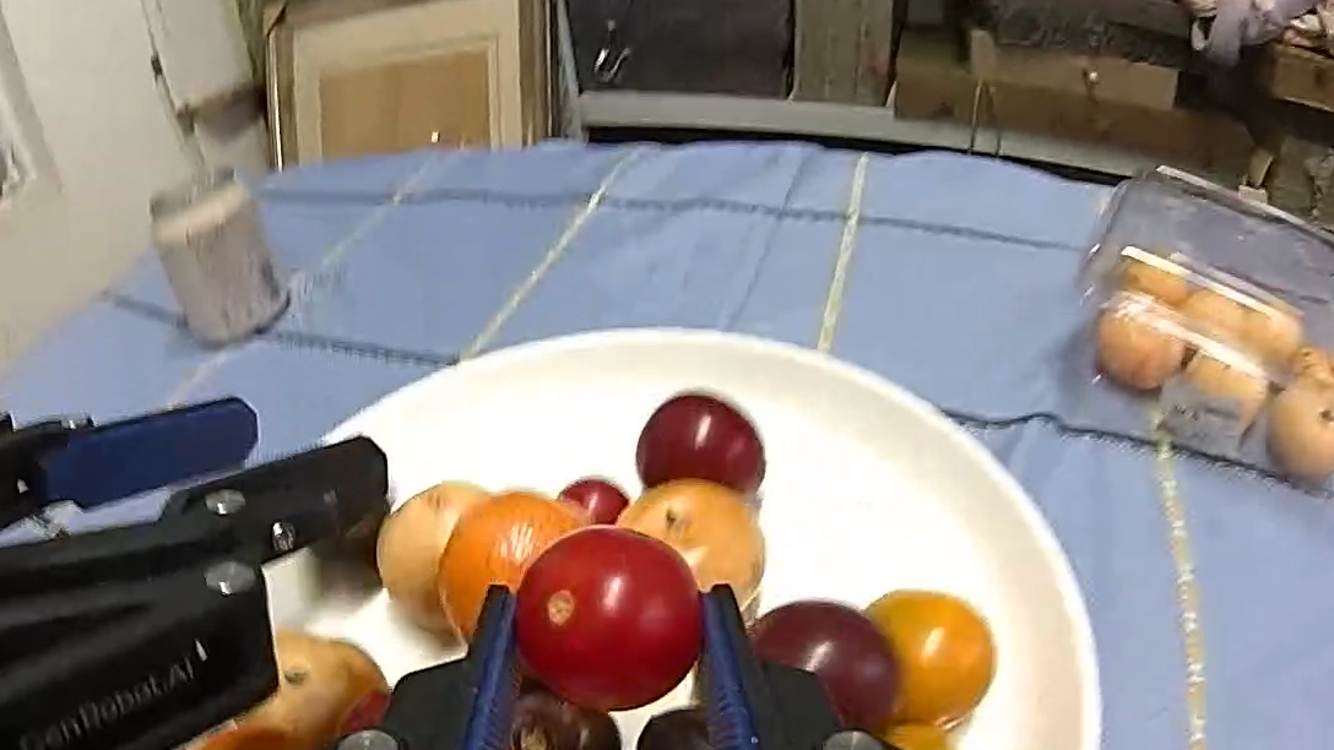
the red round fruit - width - 28 millimeters.
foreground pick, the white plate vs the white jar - The white plate.
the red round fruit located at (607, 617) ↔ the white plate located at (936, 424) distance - 163 millimeters.
